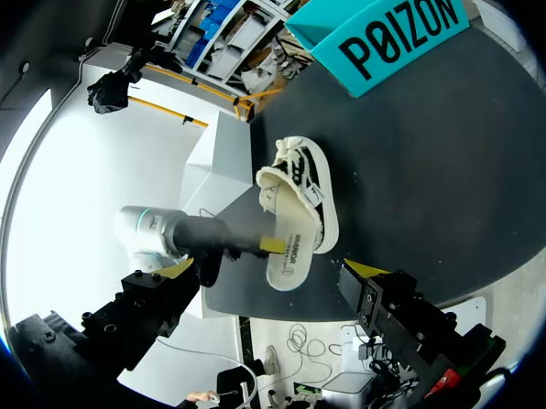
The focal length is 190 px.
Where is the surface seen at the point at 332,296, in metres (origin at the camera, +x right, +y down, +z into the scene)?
(0.105, 0.166, 0.306)

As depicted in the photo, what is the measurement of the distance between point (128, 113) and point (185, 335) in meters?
2.164

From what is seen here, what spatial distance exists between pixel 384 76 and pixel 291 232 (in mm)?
362

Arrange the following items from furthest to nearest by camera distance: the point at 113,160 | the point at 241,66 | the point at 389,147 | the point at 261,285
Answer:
1. the point at 241,66
2. the point at 113,160
3. the point at 261,285
4. the point at 389,147

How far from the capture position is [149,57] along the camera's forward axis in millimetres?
1218

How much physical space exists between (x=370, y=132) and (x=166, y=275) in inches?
14.56

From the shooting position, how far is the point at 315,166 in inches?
14.20

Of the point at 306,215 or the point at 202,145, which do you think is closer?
the point at 306,215

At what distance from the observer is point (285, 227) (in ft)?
1.004

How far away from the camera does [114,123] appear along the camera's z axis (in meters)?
1.295

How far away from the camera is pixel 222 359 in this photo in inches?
51.33

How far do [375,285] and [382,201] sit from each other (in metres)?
0.249

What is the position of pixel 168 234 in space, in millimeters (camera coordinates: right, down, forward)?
(-184, 55, 302)

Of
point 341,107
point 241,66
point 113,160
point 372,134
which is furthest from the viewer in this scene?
point 241,66

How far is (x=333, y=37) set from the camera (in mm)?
218

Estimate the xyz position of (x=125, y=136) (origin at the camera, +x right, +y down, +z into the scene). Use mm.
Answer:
(-1401, -629, 1364)

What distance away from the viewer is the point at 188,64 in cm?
174.7

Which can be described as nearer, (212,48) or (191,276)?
(191,276)

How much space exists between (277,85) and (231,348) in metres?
2.837

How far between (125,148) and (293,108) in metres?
1.659

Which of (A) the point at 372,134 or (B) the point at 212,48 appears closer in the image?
(A) the point at 372,134

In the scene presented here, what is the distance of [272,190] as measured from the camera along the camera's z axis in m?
0.351

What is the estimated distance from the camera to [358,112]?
0.337m
